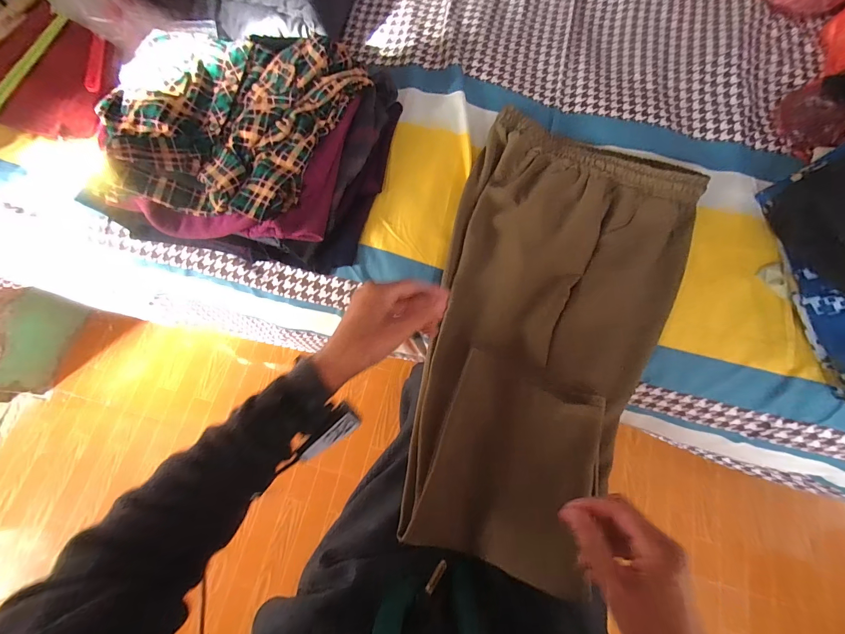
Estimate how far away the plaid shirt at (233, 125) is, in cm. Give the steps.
Endpoints: (97, 105), (348, 105)
True size: about 36.0 cm
Apparent size = 348 - 97 = 251 px
Focal length: about 360 px
Depth = focal length * true size / apparent size = 360 * 36.0 / 251 = 51.6 cm
